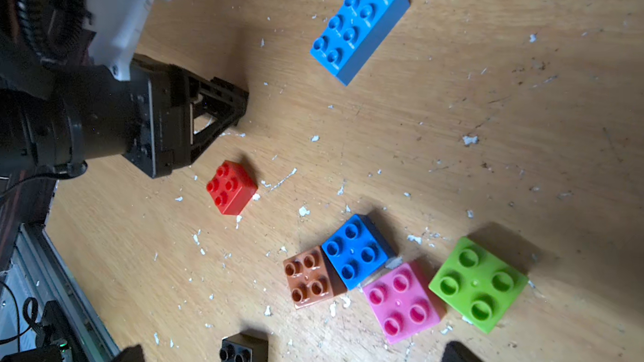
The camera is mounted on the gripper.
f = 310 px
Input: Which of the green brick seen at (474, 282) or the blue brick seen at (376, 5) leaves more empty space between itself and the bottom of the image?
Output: the blue brick
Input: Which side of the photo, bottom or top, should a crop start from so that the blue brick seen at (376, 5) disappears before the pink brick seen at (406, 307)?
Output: top
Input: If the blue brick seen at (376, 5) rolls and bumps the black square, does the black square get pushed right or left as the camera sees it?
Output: left
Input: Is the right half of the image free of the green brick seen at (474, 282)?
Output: no
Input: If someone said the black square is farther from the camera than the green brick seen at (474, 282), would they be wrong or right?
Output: right
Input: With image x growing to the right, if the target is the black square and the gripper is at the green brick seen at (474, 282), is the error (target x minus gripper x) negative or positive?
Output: negative
